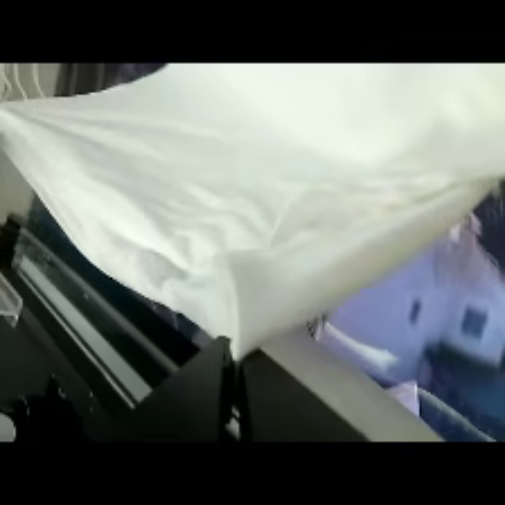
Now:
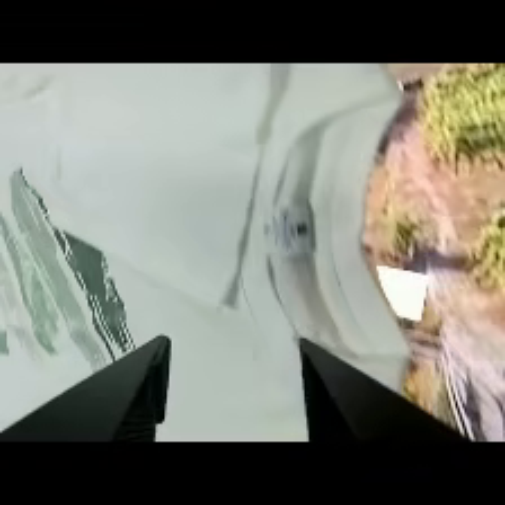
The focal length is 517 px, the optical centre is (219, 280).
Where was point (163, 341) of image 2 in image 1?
on the gripper
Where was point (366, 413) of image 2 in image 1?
on the gripper
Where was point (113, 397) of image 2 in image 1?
on the gripper
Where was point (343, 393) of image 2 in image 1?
on the gripper
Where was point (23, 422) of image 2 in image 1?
on the gripper
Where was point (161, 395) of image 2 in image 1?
on the gripper
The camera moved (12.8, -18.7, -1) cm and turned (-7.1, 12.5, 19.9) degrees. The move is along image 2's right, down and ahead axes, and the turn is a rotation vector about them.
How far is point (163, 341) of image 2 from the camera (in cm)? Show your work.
Same point in image 1: it moves with the camera, so can't triangulate
Depth ~ 16.0 cm
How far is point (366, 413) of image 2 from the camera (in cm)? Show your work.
Same point in image 1: it moves with the camera, so can't triangulate
Depth ~ 11.0 cm
